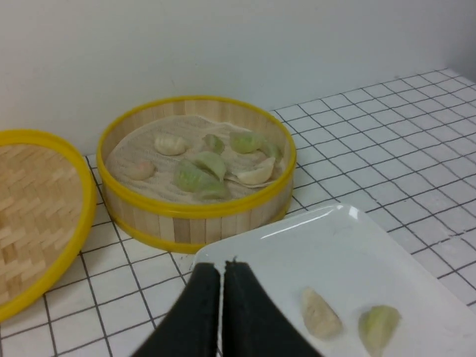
> Would you mind estimating how wide the steamer basket at 174,227 is, in inches?
Approx. 10.1 in.
> If I'm looking through this camera, how far away is the plate at 327,251, in inches?
Approx. 20.6 in.
> Kindly provide the distance between the steamer basket at 174,227 and the plate at 327,251. (Unit: inches)
Approx. 7.1 in.
